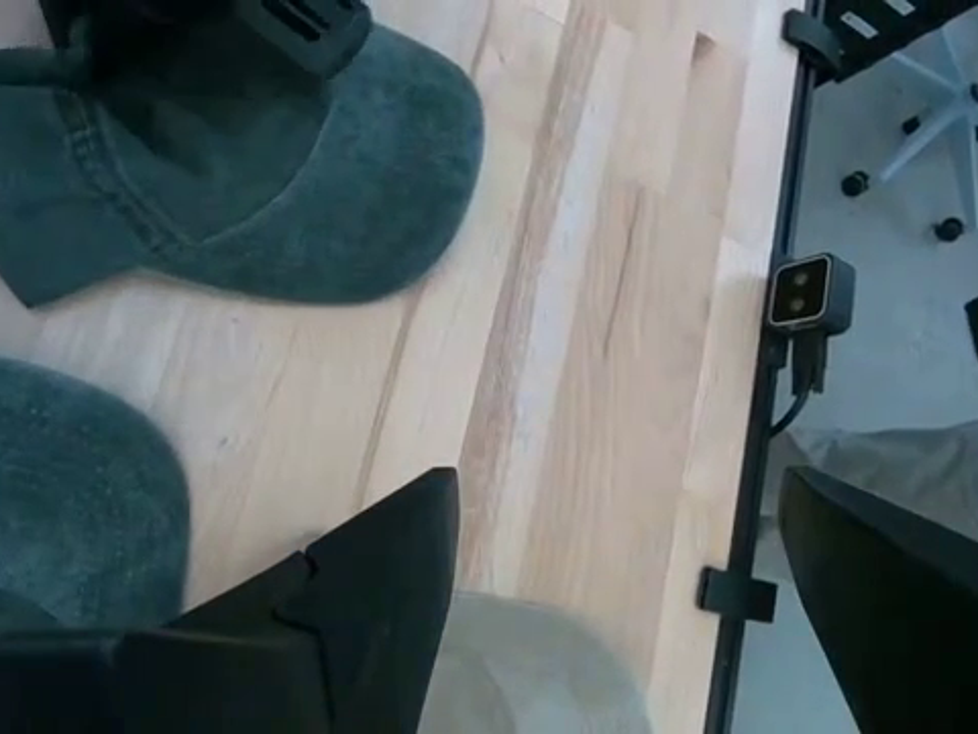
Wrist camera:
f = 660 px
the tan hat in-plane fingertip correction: Left: 20mm, then down: 181mm
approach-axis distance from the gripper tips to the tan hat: 140mm
